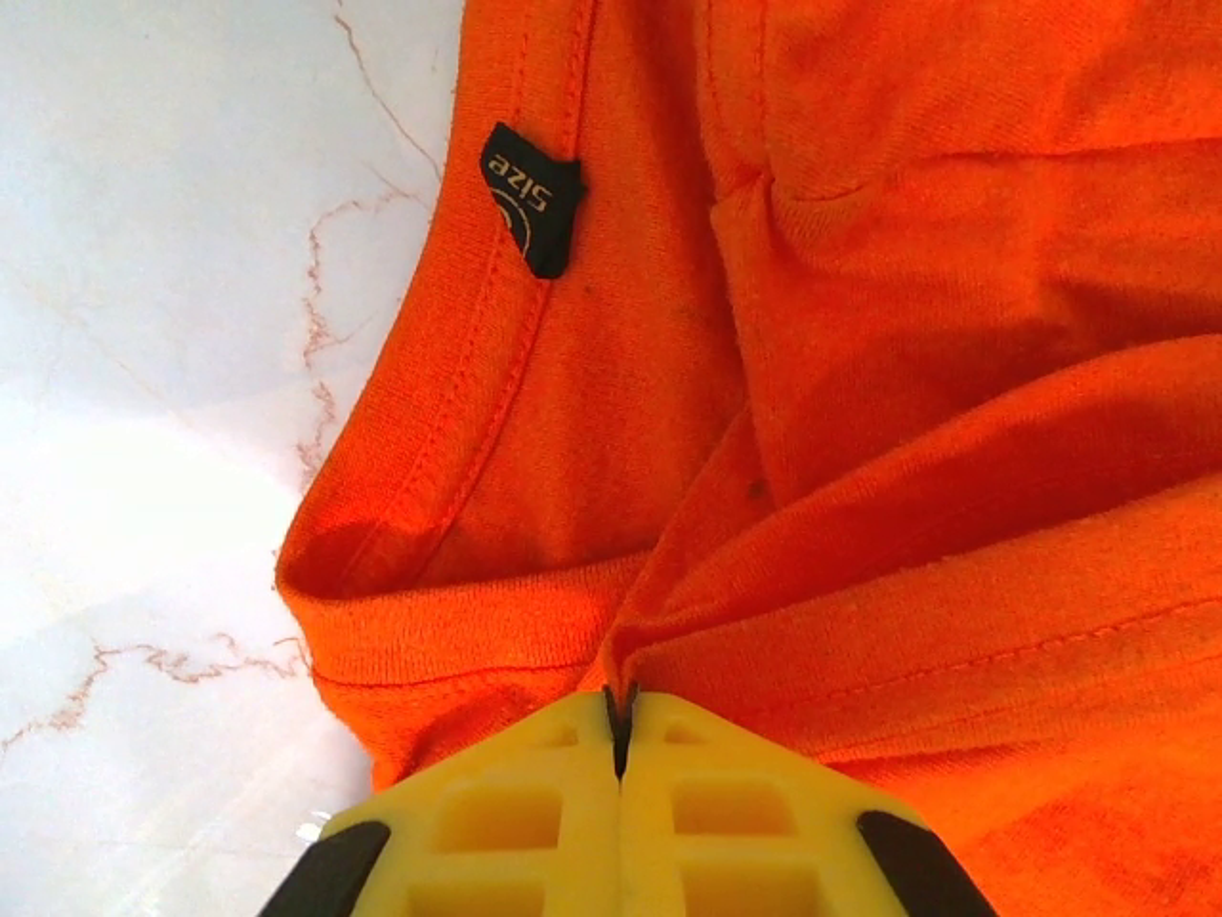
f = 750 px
Next, the distance between the t-shirt near column 829, row 449 and the small dark label near column 537, row 190. Roughly is fine.
6 cm
Tell me if the small dark label near column 537, row 190 is wider than 3 cm.
no
How long is the small dark label near column 537, row 190? Roughly is fine.
2 cm
